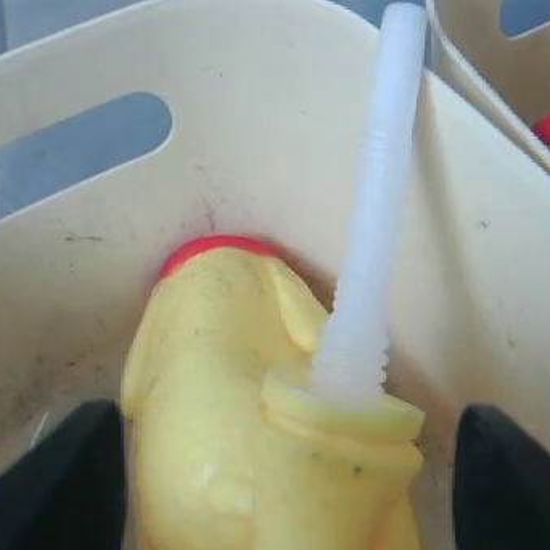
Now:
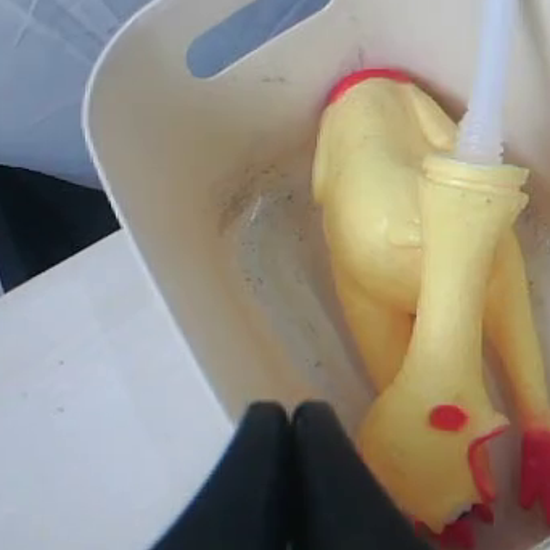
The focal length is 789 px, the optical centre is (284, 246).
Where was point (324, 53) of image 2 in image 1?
[156, 209]
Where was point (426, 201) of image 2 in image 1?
[261, 455]
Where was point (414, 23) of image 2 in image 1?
[278, 179]
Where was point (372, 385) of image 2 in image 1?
out of view
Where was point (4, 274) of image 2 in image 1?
out of view
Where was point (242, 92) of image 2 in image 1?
[30, 252]
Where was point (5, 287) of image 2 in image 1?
out of view
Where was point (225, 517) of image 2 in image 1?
on the gripper
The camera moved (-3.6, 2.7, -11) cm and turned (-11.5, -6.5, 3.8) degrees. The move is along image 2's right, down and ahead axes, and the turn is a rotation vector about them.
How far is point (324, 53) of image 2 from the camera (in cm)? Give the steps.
In image 1: (156, 209)
Lens distortion: small
With the camera's turn undone = (156, 209) rotated by (11.5, 6.5, -3.8) degrees = (237, 54)
Parallax in x = 237 - 324 = -87 px
Pixels from centre = 237 - 284 = -47 px
Depth = (focal length · move right - pixels from centre · move ahead) / parallax = (789 · (-3.6) - (-47) · (-11)) / (-87) = (-2840.4 - 517) / (-87) = -3357.4 / (-87) = 38.6 cm
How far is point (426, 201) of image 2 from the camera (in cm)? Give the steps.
In image 1: (261, 455)
Lens distortion: small
With the camera's turn undone = (261, 455) rotated by (11.5, 6.5, -3.8) degrees = (359, 291)
Parallax in y = 291 - 201 = 90 px
Pixels from centre = 291 - 246 = 45 px
Depth = (focal length · move down - pixels from centre · move ahead) / parallax = (789 · 2.7 - 45 · (-11)) / 90 = (2130.3 - (-495)) / 90 = 2625.3 / 90 = 29.2 cm
